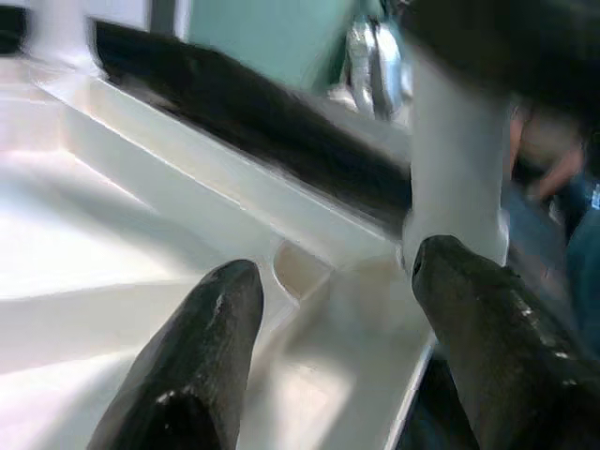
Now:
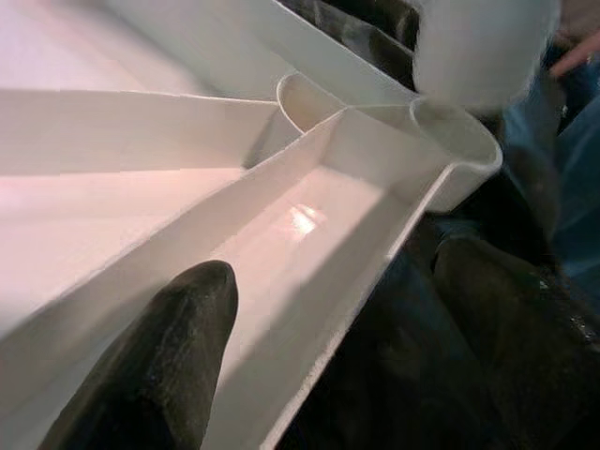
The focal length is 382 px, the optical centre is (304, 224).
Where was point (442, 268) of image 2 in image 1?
on the gripper
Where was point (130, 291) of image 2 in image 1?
out of view
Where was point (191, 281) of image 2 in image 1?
on the gripper
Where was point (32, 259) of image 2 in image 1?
out of view
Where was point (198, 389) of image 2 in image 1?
on the gripper
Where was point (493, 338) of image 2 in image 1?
on the gripper
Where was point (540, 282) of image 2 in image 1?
on the gripper
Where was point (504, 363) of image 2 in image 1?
on the gripper
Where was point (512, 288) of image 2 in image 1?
on the gripper
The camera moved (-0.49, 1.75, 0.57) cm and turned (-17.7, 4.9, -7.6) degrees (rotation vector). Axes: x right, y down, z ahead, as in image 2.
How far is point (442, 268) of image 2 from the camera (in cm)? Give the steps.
In image 1: it moves with the camera, so can't triangulate
Depth by eye ≈ 9.8 cm
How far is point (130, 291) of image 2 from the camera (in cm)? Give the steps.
In image 1: out of view, so can't triangulate
Depth by eye ≈ 9.9 cm
